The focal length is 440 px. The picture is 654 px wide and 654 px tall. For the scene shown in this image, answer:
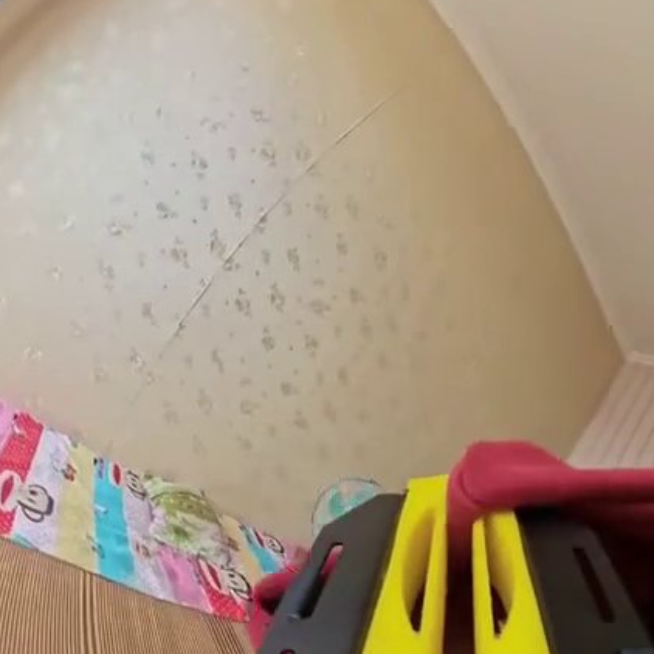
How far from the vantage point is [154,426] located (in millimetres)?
1738

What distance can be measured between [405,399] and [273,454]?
0.722 m

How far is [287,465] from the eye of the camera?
1.969m

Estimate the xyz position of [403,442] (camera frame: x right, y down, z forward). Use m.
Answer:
(0.390, 0.591, 2.205)

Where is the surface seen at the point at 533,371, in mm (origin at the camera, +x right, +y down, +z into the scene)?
(1271, 226, 2527)

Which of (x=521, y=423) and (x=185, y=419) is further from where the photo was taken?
(x=521, y=423)

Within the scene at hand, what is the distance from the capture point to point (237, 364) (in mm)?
1868

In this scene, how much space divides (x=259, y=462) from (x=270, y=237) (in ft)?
3.128

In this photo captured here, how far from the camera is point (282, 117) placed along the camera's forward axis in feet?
6.117

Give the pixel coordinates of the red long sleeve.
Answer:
(645,536)

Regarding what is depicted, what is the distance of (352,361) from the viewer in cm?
206.7

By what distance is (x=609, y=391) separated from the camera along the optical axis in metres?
2.873

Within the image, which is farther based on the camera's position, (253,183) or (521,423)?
(521,423)

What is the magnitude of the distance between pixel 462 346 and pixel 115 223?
68.35 inches

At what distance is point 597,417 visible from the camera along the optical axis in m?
2.805

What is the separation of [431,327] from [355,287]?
1.533 feet

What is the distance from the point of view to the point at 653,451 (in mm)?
2330
